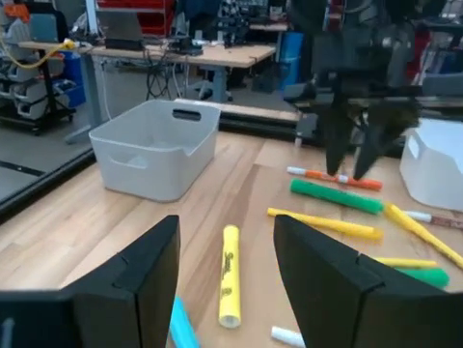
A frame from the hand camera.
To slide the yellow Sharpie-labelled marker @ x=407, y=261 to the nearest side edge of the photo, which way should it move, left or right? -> right
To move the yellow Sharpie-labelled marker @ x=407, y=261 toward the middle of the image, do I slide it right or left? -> left
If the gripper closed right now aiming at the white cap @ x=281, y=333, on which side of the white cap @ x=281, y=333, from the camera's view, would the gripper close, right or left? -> left
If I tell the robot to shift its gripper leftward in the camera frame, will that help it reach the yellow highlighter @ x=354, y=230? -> no
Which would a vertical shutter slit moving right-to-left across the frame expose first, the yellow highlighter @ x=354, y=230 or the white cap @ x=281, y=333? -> the yellow highlighter
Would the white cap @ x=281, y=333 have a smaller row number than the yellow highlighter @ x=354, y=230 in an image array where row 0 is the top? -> no
